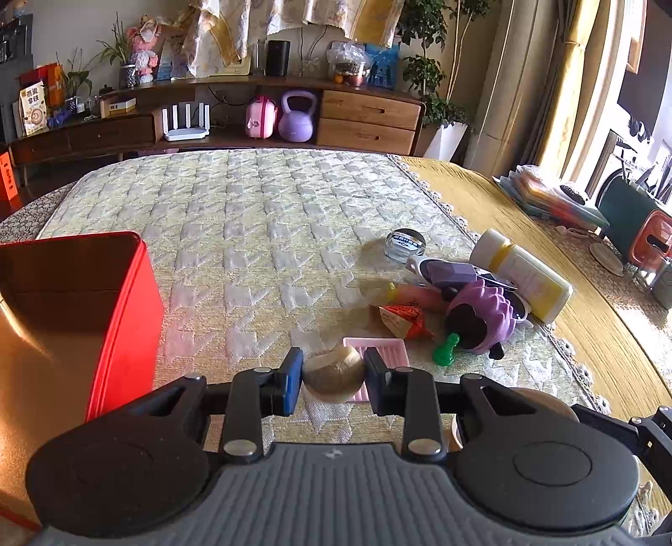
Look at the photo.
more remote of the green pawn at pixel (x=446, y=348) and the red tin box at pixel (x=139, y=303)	the green pawn
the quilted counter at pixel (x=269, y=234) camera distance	29.7 centimeters
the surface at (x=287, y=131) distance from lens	142.1 centimeters
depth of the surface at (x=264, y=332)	21.0 centimeters
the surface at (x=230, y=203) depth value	33.2 centimeters
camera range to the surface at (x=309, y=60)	145.0 centimeters
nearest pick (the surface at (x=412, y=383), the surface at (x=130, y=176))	the surface at (x=412, y=383)
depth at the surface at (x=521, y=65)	113.4 centimeters
